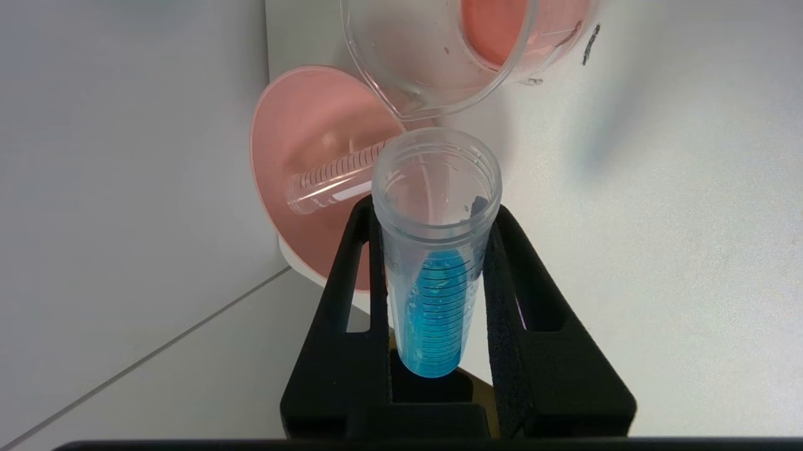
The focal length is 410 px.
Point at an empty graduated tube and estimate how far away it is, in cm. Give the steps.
Pixel: (335, 181)
Endpoints: (334, 160), (348, 198)
Apparent span = sqrt((348 - 334)^2 + (198 - 160)^2) = 40 px
Actual span ≈ 2.9 cm
Distance = focal length * actual span / apparent span = 410 * 2.9 / 40 = 29.7 cm
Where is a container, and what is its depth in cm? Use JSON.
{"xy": [433, 69], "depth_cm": 21.0}
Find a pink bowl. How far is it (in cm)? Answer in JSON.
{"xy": [301, 124], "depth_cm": 29.2}
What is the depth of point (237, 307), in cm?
43.2
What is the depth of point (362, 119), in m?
0.293
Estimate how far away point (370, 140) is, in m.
0.303
